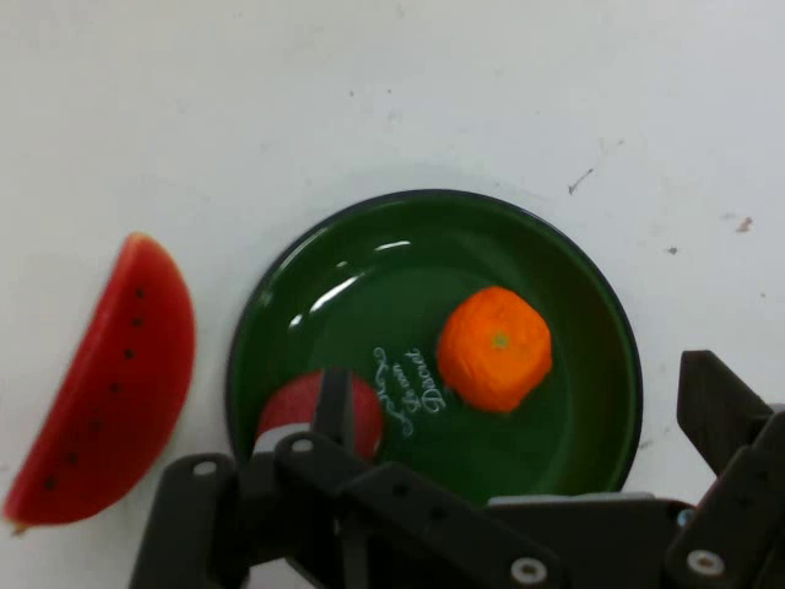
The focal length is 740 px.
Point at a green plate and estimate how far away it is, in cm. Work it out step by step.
Location: (361, 295)
Endpoints: (246, 307), (640, 377)
Apparent size = sqrt((640 - 246)^2 + (377 - 307)^2) = 400 px
Actual size ≈ 21.6 cm
Distance from the camera = focal length * actual size / apparent size = 740 * 21.6 / 400 = 40.0 cm
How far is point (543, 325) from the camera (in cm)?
38.5
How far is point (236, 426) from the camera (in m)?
0.391
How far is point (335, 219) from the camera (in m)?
0.429
